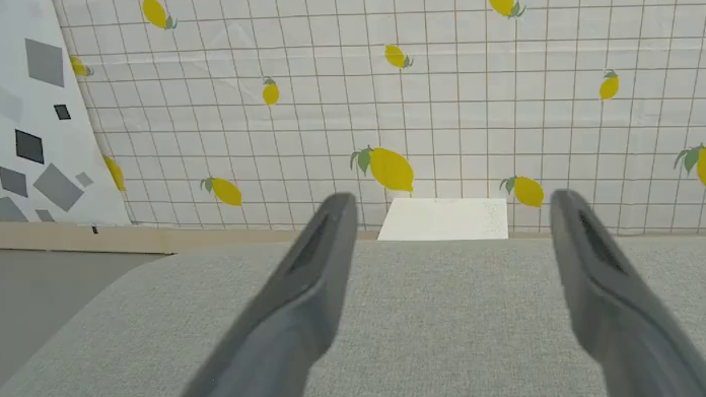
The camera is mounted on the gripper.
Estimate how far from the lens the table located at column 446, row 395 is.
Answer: roughly 264 millimetres
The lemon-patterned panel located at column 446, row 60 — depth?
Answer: roughly 796 millimetres
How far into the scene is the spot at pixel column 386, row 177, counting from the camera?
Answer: roughly 927 millimetres
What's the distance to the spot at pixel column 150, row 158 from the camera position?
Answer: roughly 1033 millimetres
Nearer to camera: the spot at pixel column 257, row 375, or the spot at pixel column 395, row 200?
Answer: the spot at pixel column 257, row 375
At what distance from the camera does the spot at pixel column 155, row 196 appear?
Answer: roughly 1076 millimetres
